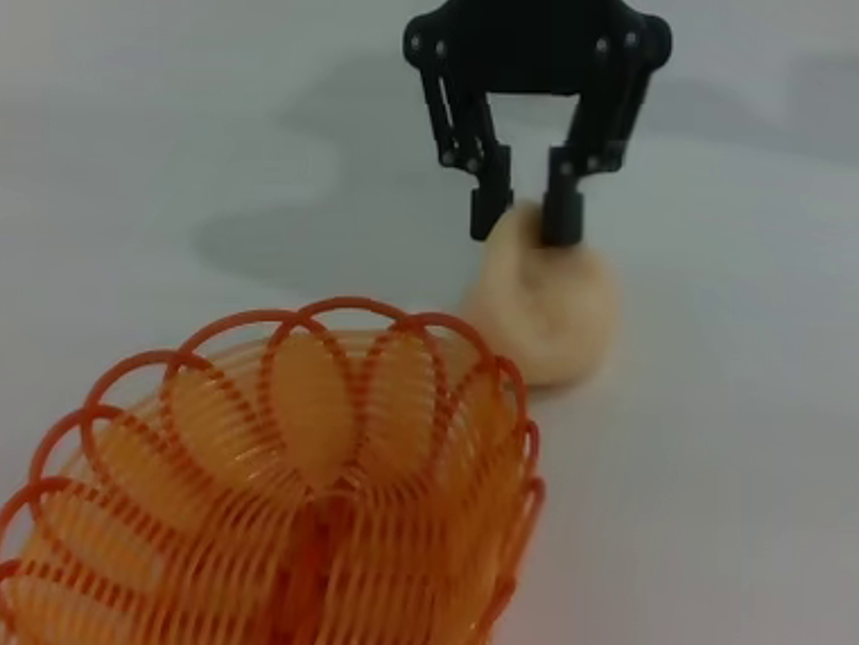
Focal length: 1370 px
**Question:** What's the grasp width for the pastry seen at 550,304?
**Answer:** 50 mm.

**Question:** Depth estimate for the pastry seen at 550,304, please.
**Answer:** 434 mm.

